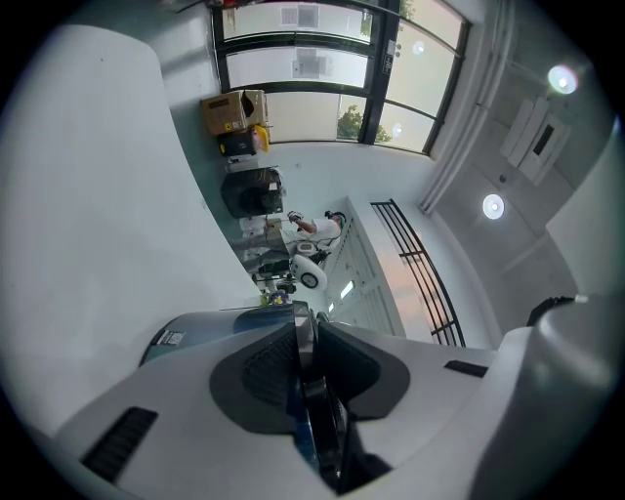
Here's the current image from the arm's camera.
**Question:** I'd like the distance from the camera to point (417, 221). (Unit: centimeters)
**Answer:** About 343.0 centimeters.

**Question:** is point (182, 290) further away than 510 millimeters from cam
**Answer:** No.

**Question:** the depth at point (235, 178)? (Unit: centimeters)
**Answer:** About 198.7 centimeters.

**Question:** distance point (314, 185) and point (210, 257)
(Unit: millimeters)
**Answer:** About 3099 millimeters.

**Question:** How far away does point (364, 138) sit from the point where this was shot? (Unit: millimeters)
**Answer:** About 2462 millimeters.

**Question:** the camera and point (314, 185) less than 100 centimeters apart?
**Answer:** No.

